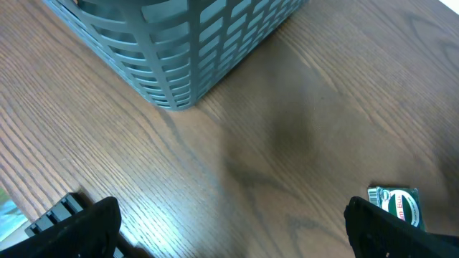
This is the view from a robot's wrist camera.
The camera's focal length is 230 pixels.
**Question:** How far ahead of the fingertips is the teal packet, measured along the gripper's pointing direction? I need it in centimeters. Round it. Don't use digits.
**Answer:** Eighteen centimetres

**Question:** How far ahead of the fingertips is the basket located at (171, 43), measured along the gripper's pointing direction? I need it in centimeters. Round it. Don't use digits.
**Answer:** Ten centimetres

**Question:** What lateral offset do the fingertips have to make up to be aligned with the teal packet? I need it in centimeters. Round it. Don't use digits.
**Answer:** Right twenty-four centimetres

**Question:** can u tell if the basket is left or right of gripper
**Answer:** Left

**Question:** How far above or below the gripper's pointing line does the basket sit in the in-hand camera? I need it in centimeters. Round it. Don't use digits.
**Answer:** Up six centimetres

